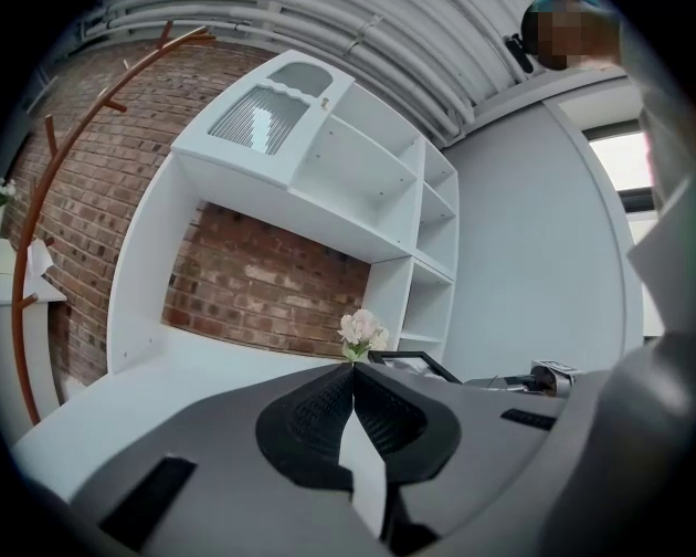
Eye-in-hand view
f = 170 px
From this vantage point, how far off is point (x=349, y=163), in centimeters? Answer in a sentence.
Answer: From the lens, point (x=349, y=163) is about 58.2 cm away.
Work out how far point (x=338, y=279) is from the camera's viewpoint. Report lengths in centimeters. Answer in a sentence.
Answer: In this image, the depth of point (x=338, y=279) is roughly 74.2 cm.
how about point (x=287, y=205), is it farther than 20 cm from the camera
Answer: yes
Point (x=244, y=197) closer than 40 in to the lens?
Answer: yes
